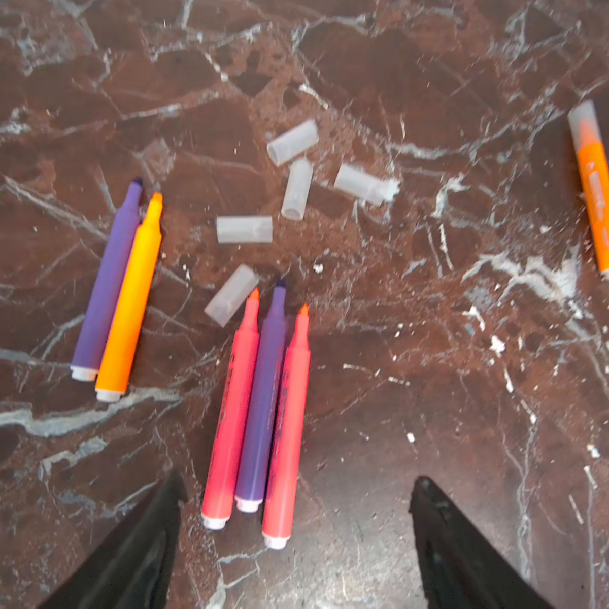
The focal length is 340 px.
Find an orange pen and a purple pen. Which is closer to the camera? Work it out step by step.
Orange pen: pixel (588, 144), depth ≈ 26.2 cm
Purple pen: pixel (95, 331), depth ≈ 19.4 cm
Comparison: 19.4 < 26.2
Answer: purple pen
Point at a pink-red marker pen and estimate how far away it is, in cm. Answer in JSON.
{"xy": [284, 466], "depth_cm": 18.7}
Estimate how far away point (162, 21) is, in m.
0.271
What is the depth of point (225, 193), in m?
0.238
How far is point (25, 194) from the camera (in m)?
0.226
